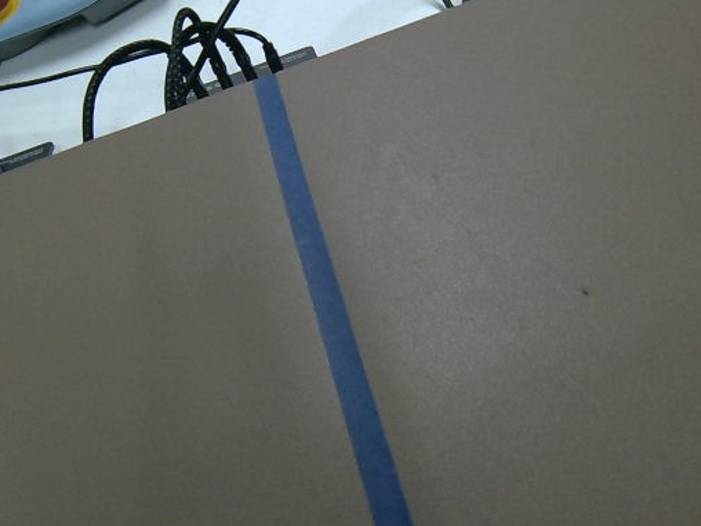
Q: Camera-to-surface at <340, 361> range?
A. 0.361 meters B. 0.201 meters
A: B
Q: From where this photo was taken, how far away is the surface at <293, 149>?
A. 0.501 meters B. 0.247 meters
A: B
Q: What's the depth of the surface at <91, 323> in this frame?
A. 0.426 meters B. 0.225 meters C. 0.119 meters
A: B
